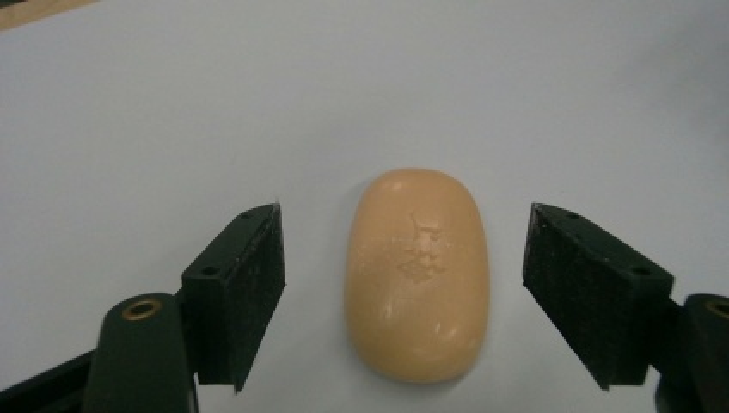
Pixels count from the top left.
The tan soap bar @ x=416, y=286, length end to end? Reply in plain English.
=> Roughly 3.4 inches.
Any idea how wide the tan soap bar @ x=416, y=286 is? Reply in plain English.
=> I'd put it at 2.2 inches.
